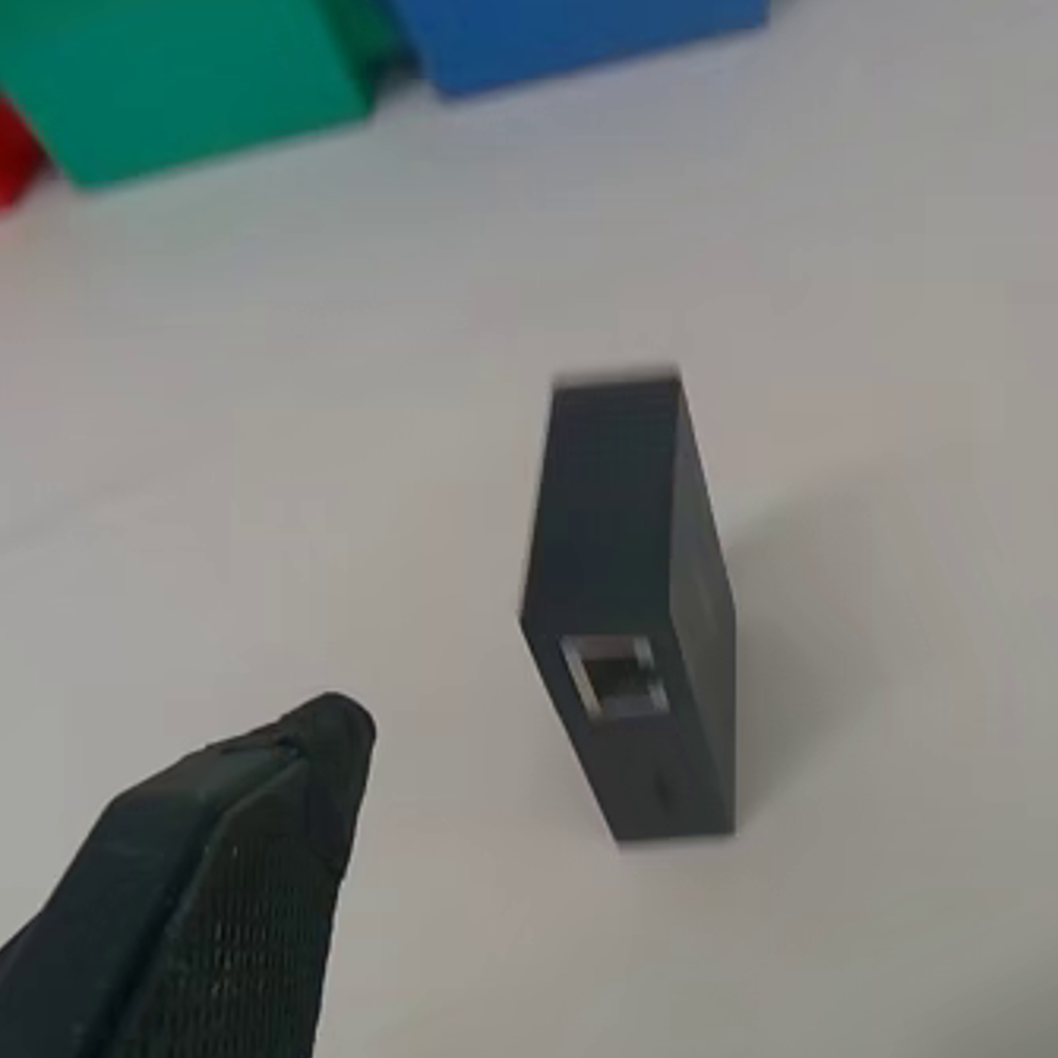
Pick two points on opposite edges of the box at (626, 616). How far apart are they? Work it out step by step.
Real size ≈ 6.7 cm
Edges: (603, 377), (649, 842)
Size in the image = √((649 − 603)² + (842 − 377)²) = 467 px
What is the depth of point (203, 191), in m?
0.381
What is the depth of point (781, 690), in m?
0.198
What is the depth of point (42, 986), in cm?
6.2
